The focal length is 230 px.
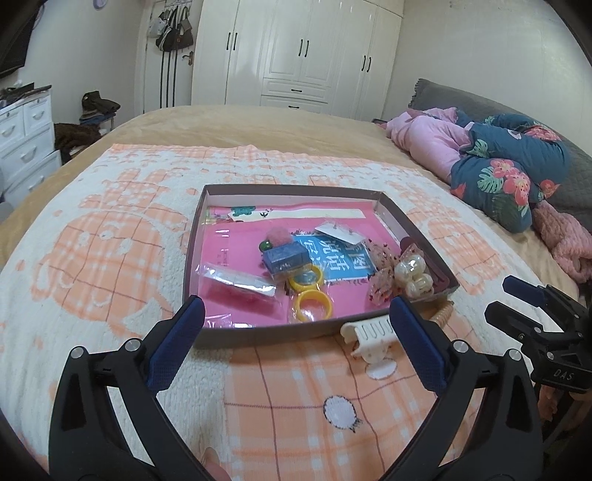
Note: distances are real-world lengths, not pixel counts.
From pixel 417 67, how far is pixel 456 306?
2.75 m

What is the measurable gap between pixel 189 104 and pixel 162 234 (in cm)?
294.2

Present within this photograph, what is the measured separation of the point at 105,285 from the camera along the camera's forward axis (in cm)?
18.0

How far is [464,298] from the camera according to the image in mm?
249

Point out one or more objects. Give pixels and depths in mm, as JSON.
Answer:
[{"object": "small blue box", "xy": [287, 258], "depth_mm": 220}]

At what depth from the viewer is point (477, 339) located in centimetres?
19.4

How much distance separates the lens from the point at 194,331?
0.09 metres

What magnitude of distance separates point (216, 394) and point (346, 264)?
207 millimetres

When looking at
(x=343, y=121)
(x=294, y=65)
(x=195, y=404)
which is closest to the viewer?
(x=195, y=404)

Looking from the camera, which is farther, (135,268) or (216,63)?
(216,63)

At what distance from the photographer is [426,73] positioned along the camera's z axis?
166.8 centimetres

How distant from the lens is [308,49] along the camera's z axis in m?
1.92

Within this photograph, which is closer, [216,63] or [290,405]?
[290,405]

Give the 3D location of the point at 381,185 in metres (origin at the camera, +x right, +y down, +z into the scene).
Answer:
(0.202, -0.119, 0.500)

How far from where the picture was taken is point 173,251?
0.24 metres

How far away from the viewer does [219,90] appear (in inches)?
80.37

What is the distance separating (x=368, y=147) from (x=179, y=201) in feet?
2.59

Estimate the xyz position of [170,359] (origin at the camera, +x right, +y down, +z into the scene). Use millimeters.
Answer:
(-47, 47, 67)
